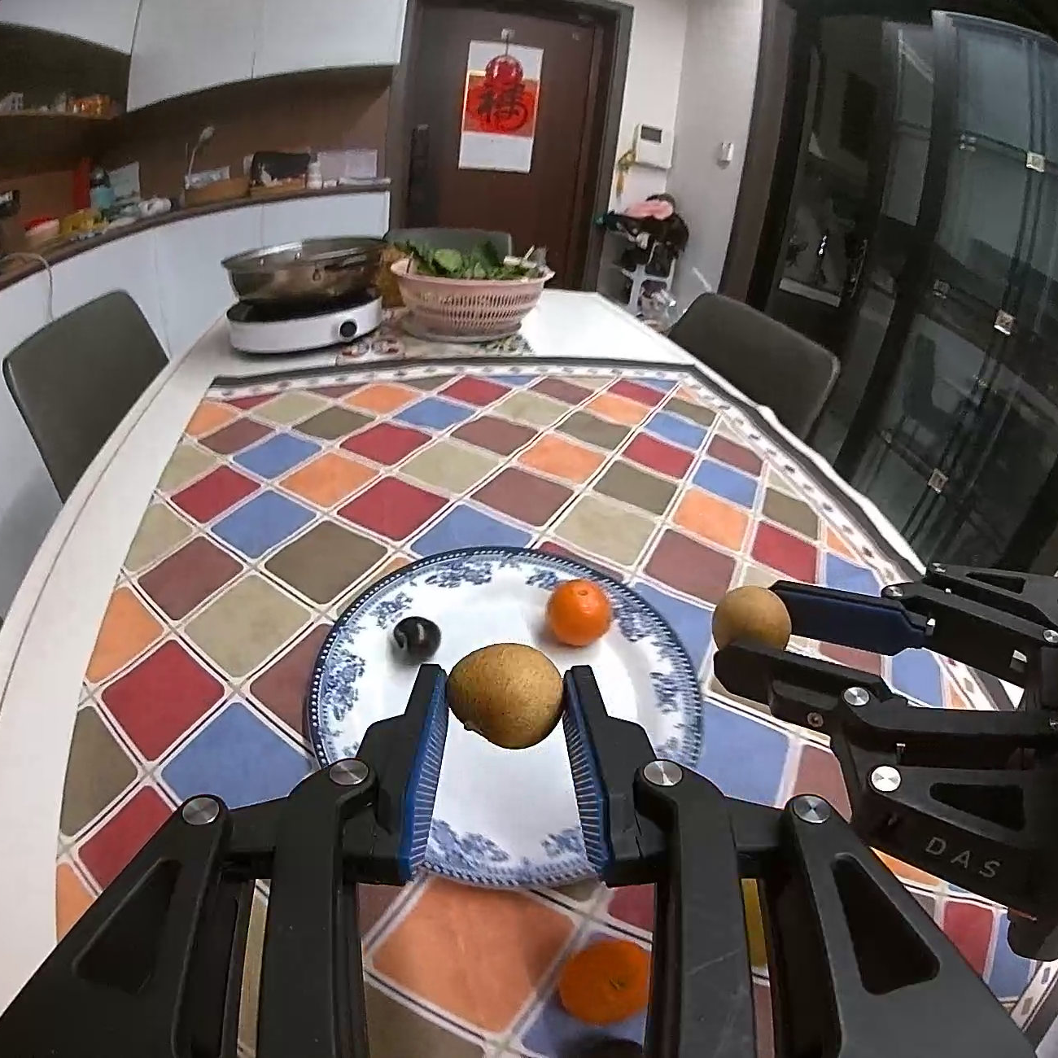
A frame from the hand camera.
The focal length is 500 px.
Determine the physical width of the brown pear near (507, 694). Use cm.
2.6 centimetres
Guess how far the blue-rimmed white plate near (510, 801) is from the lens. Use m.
0.223 metres
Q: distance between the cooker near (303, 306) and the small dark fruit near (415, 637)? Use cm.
56.6 centimetres
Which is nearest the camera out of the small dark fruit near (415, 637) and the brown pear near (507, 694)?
the brown pear
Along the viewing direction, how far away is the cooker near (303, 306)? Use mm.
603 millimetres
